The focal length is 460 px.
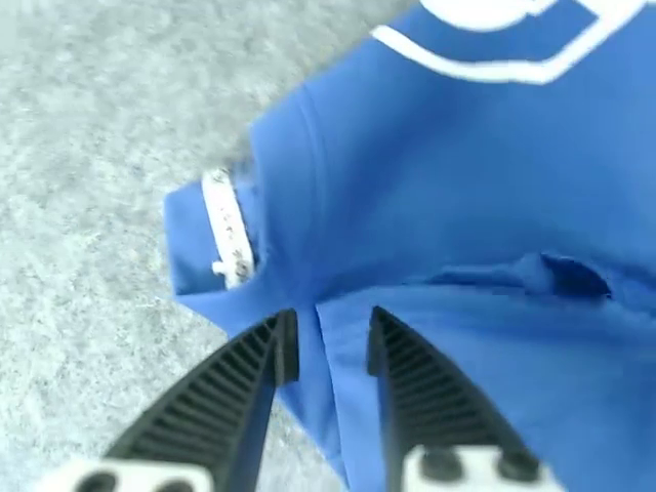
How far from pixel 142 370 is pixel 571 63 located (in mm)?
196

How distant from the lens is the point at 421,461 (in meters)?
0.07

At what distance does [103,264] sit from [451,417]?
6.44 inches

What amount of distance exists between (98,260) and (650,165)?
0.21 m

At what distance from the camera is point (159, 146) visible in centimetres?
18.9

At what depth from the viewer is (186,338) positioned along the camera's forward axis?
0.623 ft

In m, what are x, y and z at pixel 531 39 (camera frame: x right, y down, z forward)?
(0.065, -0.066, 0.147)

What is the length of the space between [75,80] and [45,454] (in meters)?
0.17

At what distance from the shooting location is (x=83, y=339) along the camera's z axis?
0.666ft

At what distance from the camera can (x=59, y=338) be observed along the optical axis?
0.21 meters

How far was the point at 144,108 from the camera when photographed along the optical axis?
18.9 centimetres

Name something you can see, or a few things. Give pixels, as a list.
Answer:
- blue shirt [492,204]

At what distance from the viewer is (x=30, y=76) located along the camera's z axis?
205 mm

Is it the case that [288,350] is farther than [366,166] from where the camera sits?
No

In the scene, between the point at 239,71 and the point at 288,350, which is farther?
the point at 239,71

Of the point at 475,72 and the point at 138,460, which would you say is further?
the point at 475,72

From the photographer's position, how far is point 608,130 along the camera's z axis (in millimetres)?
147

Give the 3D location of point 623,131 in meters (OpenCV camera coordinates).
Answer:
(0.094, -0.036, 0.145)
